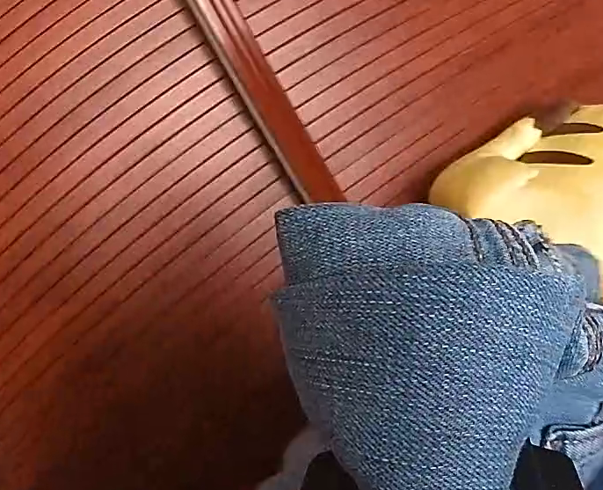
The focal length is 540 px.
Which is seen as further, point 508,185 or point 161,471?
point 161,471

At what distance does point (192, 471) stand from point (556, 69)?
31.83 inches

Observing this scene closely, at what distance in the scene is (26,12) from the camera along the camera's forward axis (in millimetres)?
519

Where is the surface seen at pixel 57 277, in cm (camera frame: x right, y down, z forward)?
(-30.1, 3.5, 61.3)

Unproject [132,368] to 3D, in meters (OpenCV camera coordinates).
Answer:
(-0.226, 0.153, 0.672)

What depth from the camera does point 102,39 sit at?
559 millimetres

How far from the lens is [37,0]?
0.519 m

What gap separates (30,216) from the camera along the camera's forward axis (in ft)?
1.918

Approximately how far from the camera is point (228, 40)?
22.94 inches

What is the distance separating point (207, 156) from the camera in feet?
2.086

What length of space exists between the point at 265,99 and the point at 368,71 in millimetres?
134

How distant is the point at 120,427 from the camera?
68.5 cm

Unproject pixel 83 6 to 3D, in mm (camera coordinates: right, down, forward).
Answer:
(-263, -263, 540)

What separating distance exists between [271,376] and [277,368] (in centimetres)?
1.6

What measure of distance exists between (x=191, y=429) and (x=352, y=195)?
39.0 centimetres

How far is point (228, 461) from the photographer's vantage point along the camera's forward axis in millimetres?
755

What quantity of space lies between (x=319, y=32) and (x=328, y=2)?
0.130 ft

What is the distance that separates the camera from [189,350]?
0.693 m

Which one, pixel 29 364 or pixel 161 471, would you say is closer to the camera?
pixel 29 364

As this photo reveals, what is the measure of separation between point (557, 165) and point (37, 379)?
2.287 feet
